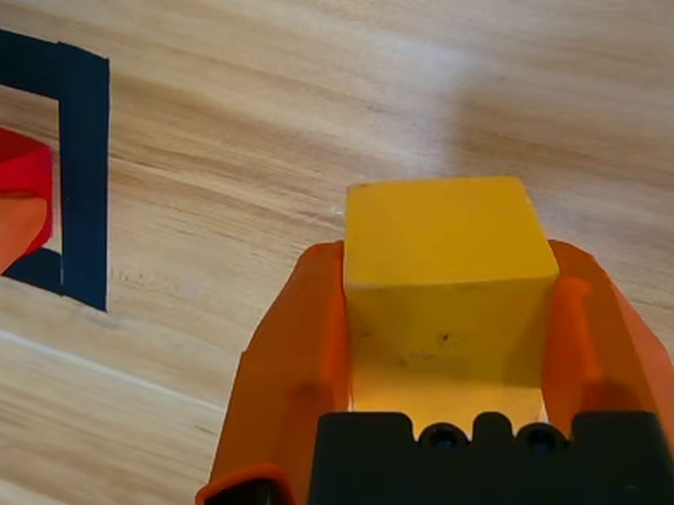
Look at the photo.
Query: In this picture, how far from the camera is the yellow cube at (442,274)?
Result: 0.126 m
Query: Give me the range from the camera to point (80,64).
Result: 0.236 m
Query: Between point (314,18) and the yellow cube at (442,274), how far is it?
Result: 0.109 m
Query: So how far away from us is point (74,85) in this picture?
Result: 0.240 m
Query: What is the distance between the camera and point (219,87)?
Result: 0.222 m
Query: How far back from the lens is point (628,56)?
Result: 0.175 m
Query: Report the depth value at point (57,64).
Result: 0.239 m
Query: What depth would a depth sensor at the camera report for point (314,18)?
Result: 0.201 m
